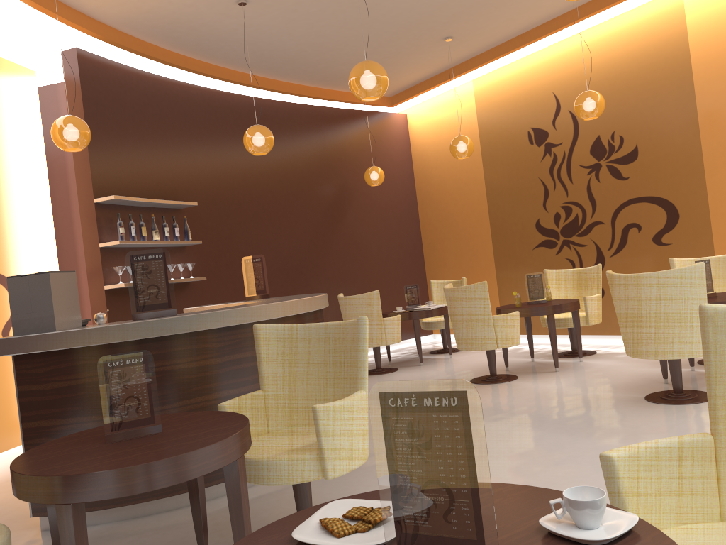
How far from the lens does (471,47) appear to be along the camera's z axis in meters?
8.24

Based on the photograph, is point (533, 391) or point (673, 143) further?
point (673, 143)

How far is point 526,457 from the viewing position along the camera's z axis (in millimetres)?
3789

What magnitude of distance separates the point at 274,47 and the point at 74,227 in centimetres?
311

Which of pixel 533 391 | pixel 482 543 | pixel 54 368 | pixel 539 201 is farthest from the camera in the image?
pixel 539 201

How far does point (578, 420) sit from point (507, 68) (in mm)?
5770

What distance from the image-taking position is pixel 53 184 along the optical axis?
7.21m

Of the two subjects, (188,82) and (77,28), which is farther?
(188,82)

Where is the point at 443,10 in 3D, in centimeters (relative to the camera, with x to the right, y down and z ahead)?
(89, -289, 695)

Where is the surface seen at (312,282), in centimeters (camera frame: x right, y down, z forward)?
(-73, 15, 901)

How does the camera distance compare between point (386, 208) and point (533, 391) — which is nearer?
point (533, 391)

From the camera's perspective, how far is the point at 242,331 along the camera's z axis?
3.87 metres

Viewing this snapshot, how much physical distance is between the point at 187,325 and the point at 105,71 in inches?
165

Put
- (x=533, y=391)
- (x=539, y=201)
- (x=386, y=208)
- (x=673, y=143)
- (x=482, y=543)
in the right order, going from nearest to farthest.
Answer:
(x=482, y=543) < (x=533, y=391) < (x=673, y=143) < (x=539, y=201) < (x=386, y=208)

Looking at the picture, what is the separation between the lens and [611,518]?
1184 mm

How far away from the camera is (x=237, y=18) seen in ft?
21.3

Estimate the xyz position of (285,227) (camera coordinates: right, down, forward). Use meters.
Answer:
(-1.08, -0.63, 8.76)

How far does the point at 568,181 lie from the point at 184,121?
16.0 feet

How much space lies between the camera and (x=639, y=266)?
7443mm

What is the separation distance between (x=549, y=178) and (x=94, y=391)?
258 inches

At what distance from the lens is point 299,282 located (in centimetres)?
884

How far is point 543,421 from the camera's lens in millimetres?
4566

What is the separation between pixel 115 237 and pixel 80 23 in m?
2.06
